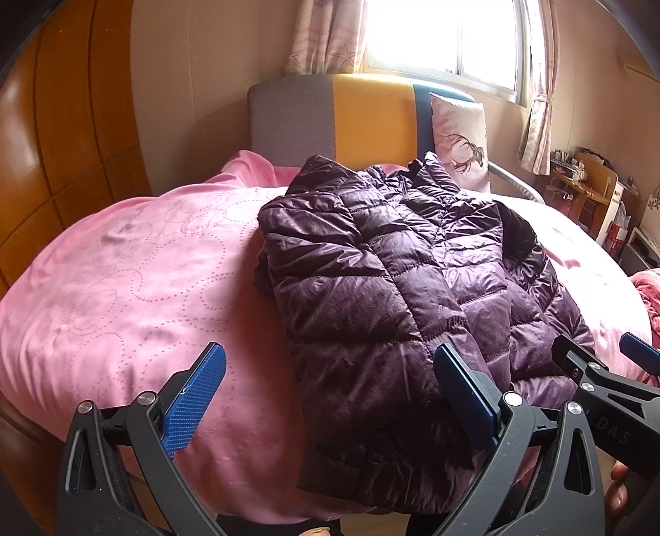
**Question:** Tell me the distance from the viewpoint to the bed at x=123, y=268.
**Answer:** 34.3 cm.

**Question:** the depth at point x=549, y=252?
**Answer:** 37.8 cm.

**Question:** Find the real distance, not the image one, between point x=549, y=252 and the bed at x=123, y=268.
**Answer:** 81.3 cm.

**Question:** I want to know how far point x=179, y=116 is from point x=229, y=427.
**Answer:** 160.6 cm.

